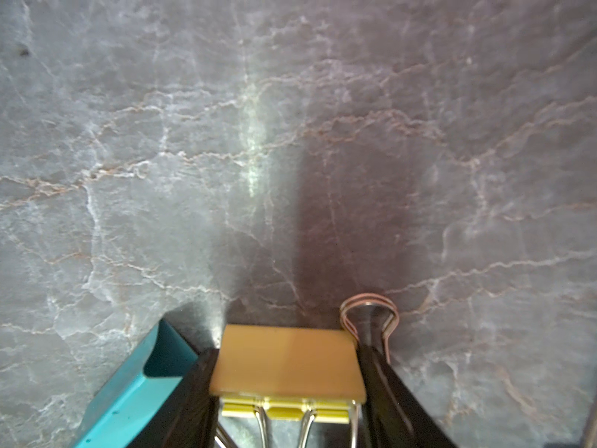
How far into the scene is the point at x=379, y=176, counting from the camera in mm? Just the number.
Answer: 94
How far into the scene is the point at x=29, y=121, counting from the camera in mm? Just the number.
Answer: 91
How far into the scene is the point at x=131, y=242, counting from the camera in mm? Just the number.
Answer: 98
